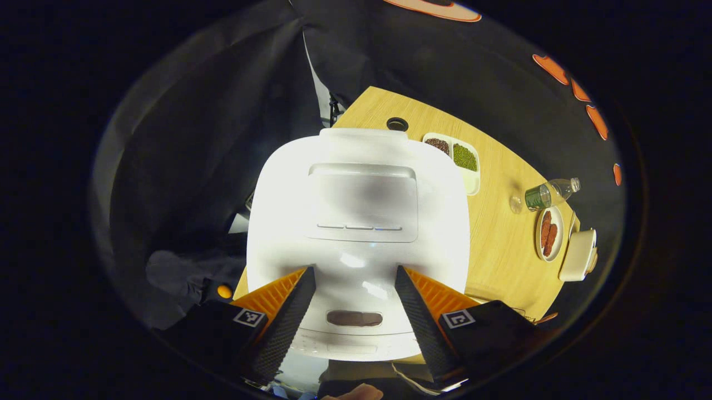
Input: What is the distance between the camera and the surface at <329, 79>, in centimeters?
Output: 63cm
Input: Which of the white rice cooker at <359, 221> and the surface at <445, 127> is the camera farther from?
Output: The surface at <445, 127>
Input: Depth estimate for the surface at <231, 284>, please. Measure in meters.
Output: 0.53m
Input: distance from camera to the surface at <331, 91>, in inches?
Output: 29in
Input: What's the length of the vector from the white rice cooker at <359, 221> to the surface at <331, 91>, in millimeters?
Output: 889mm
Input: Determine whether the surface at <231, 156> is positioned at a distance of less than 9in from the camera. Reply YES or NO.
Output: NO
